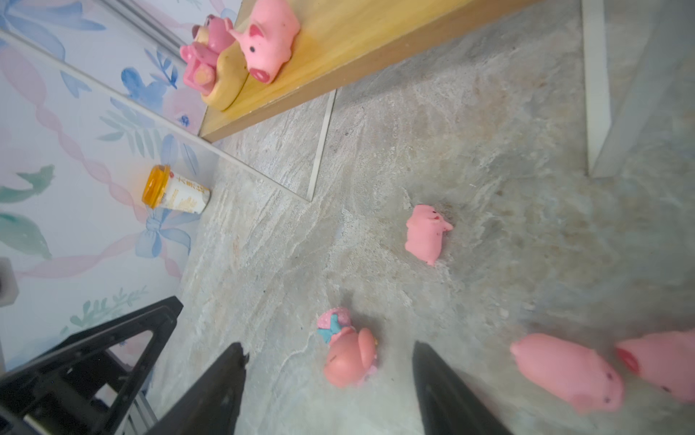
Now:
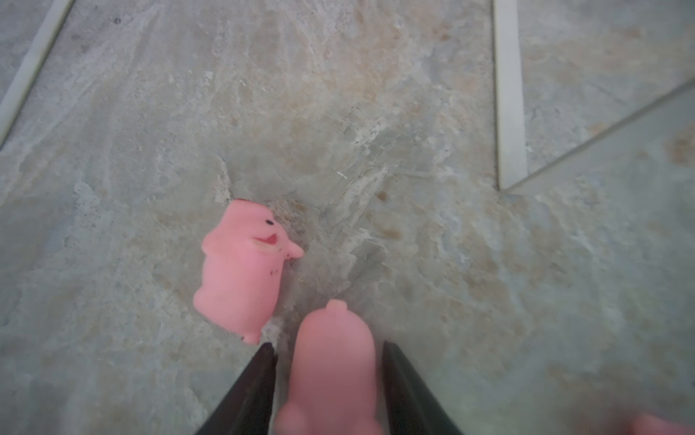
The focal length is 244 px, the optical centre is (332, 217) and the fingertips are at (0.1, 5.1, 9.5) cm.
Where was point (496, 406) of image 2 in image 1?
[587, 304]
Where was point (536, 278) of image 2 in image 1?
[623, 228]
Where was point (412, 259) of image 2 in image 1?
[521, 225]
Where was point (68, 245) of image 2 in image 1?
[343, 235]
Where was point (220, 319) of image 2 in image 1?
[417, 253]
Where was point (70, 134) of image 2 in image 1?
[336, 189]
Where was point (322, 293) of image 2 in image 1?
[465, 247]
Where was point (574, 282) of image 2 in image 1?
[660, 228]
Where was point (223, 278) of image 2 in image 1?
[417, 235]
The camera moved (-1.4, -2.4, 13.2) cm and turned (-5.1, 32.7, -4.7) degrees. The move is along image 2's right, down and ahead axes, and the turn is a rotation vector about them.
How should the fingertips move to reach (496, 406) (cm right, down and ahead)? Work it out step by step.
Same point in image 1: (587, 304)
Lens distortion: small
With the camera's turn undone = (587, 304) rotated by (5.1, -32.7, 4.7) degrees = (384, 269)
Shift in y = 269 - 406 = -137 px
Pixels from centre = 269 - 217 = 52 px
Depth = (focal length * move down - pixels from centre * move ahead) / shift = (244 * (-2.4) - 52 * 13.2) / (-137) = (-585.6 - 686.4) / (-137) = -1272 / (-137) = 9.3 cm
Right of the camera: about 6.3 cm
Down from the camera: about 6.7 cm
Offset = (right, down, depth) - fingertips = (6.3, 6.7, 9.3) - (0.1, 5.1, 9.5) = (6.2, 1.6, -0.2) cm
Would the fingertips close on that exact spot? no
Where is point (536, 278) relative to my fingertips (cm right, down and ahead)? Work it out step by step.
Same point in image 1: (623, 228)
Lens distortion: small
With the camera's turn undone = (623, 228) rotated by (5.1, -32.7, 4.7) degrees = (407, 217)
Shift in x = 407 - 536 = -129 px
Pixels from centre = 407 - 332 = 75 px
Depth = (focal length * move right - pixels from centre * move ahead) / shift = (244 * (-1.4) - 75 * 13.2) / (-129) = (-341.6 - 990) / (-129) = -1331.6 / (-129) = 10.3 cm
Right of the camera: about 8.7 cm
Down from the camera: about 2.4 cm
Offset = (right, down, depth) - fingertips = (8.7, 2.4, 10.3) - (0.1, 5.1, 9.5) = (8.6, -2.7, 0.8) cm
Would the fingertips close on that exact spot? no
